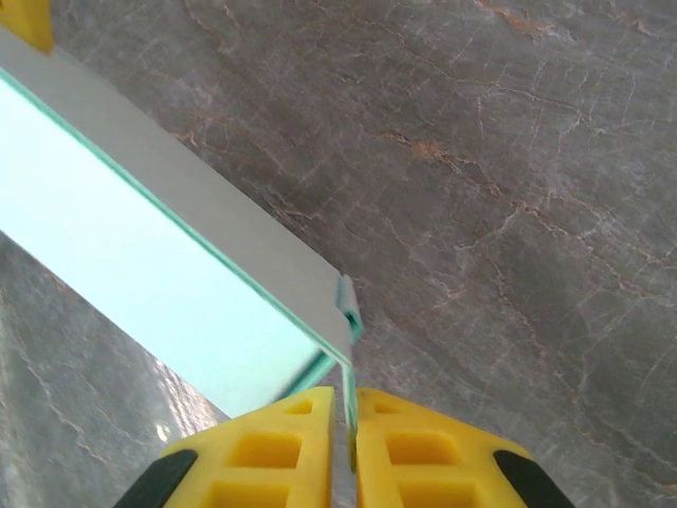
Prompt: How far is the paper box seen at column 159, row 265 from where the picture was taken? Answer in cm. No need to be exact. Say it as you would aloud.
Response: ten centimetres

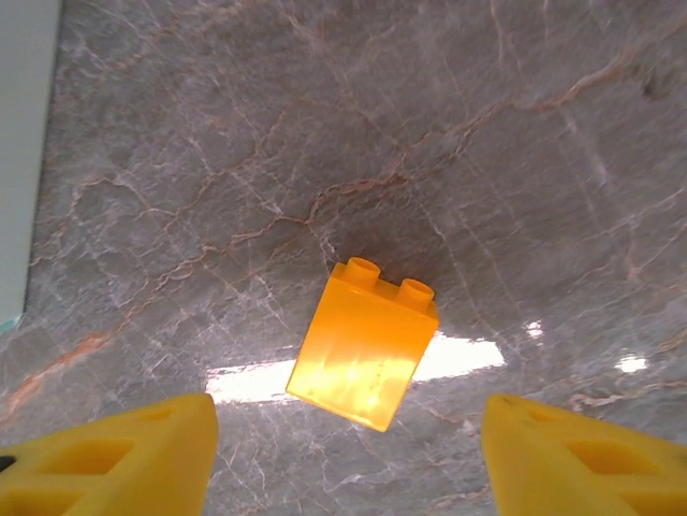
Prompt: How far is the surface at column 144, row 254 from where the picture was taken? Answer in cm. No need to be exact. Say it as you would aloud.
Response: thirteen centimetres

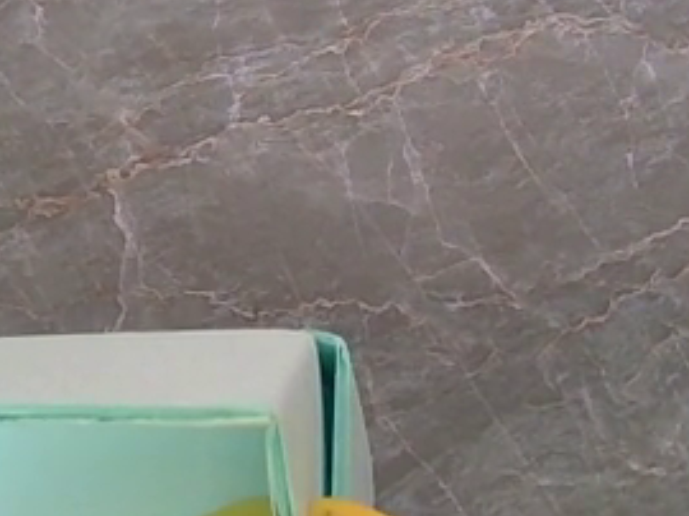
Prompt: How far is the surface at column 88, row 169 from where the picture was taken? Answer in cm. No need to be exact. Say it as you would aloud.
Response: twenty-four centimetres

